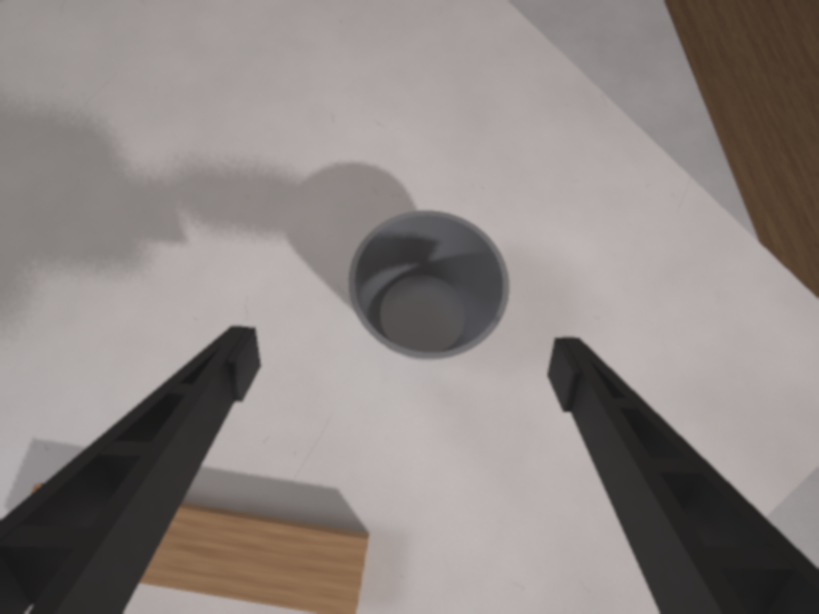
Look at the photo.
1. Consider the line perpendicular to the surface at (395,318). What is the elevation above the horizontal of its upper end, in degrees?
90°
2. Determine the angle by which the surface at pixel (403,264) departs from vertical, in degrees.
13°
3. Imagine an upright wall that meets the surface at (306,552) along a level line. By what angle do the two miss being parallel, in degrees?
90°
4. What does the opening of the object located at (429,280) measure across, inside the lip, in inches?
2 inches
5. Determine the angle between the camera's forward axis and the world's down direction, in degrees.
20°
